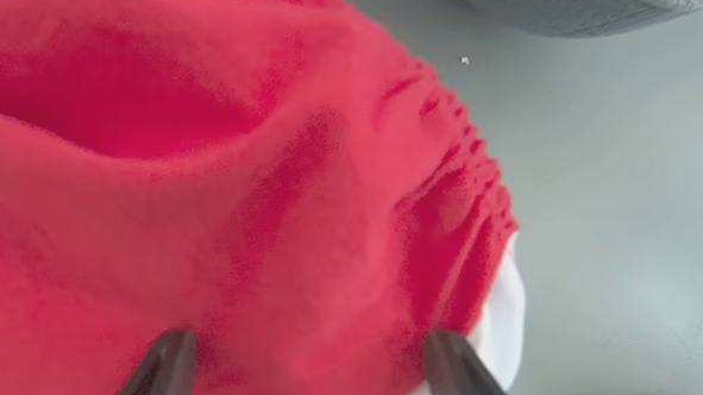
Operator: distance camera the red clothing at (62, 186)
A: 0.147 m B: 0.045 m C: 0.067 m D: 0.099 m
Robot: D
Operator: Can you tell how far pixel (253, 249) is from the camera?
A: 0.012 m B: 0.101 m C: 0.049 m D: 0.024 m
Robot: B
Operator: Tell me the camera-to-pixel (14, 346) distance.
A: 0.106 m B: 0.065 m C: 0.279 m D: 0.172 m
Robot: A
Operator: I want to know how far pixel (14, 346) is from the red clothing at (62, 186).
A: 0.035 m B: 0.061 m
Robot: A
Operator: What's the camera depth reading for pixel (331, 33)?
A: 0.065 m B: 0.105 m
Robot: B
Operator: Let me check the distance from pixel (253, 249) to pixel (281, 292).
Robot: 0.009 m
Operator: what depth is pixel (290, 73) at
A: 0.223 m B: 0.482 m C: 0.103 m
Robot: C
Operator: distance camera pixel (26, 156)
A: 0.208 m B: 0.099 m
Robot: B
